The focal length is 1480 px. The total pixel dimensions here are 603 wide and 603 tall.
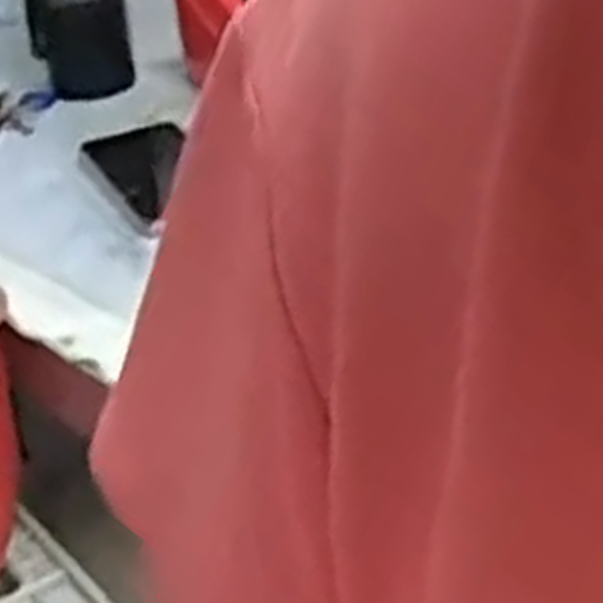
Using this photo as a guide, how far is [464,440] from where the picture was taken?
7.86 inches

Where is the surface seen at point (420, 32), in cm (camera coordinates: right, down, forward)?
(1.7, -3.9, 21.6)

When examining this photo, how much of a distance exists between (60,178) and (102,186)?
5.9cm

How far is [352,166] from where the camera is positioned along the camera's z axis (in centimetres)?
22.7

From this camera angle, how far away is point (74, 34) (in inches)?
47.07

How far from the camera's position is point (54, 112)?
1184 millimetres

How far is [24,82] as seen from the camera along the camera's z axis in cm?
120.8

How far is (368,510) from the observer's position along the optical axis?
23.4 centimetres

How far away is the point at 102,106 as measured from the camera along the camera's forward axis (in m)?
1.229

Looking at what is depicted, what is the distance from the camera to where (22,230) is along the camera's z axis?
100.8 centimetres

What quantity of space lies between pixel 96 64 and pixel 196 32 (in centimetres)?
10.4

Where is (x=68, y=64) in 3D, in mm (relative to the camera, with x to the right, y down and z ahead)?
(-189, -192, 1210)

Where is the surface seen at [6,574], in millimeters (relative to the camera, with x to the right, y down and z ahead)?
(-189, 175, 942)

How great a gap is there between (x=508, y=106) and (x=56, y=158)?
37.49 inches

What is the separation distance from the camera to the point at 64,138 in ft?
3.794
